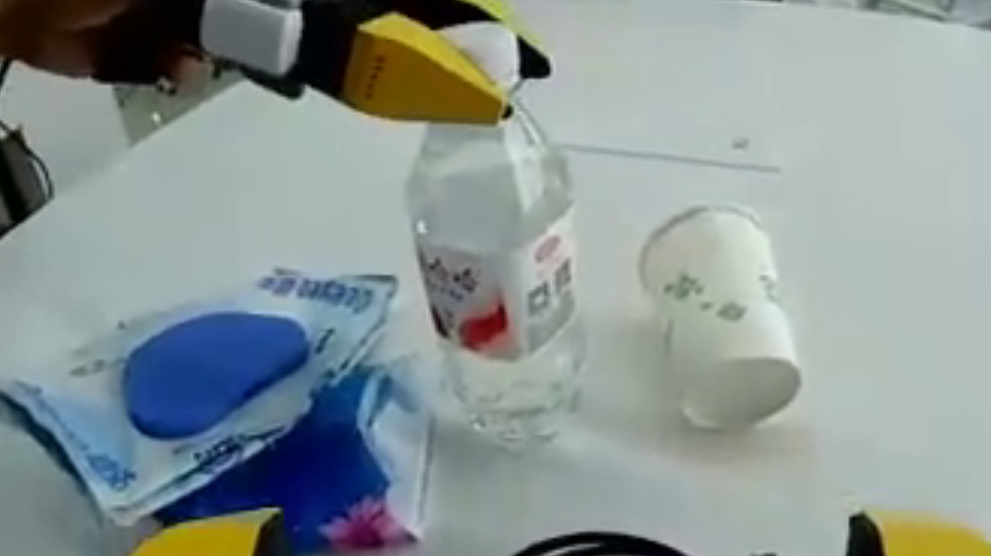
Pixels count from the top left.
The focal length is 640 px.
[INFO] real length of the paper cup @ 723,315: 4.0 inches
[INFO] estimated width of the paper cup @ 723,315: 2.1 inches
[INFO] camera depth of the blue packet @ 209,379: 10.4 inches
